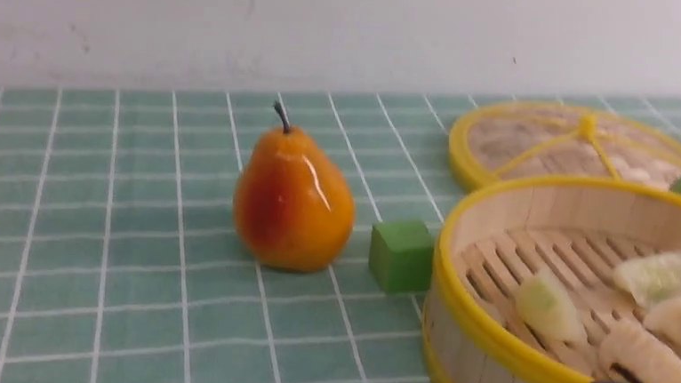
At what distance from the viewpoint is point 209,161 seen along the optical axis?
26.32 inches

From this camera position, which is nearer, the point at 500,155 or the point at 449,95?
the point at 500,155

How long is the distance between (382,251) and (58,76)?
40.4 centimetres

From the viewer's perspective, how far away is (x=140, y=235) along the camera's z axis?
559 mm

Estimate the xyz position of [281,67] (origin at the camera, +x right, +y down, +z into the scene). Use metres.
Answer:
(-0.058, -0.122, 0.800)

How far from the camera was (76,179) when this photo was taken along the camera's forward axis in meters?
0.620

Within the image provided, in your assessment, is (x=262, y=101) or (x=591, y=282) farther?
(x=262, y=101)

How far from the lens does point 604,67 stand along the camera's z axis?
0.873m

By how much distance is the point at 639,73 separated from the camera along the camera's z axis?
88.5 cm

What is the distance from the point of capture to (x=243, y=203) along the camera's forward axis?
0.514m

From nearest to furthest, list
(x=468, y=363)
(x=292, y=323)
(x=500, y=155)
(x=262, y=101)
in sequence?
(x=468, y=363) → (x=292, y=323) → (x=500, y=155) → (x=262, y=101)

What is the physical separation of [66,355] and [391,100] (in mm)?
471

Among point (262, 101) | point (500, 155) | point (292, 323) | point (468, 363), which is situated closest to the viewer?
point (468, 363)

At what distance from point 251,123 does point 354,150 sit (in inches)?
4.10

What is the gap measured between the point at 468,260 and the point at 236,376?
6.30 inches

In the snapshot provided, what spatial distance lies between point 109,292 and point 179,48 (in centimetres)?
33.8

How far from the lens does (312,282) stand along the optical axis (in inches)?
20.70

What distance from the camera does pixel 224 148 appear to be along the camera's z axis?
2.269 ft

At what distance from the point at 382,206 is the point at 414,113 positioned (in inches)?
7.98

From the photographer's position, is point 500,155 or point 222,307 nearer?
point 222,307

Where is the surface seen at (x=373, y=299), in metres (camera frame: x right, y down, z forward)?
(0.022, 0.070, 0.515)

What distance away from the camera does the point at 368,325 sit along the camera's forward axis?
491 mm

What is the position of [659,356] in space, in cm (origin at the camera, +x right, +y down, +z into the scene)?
(16.6, 8.6, 40.9)
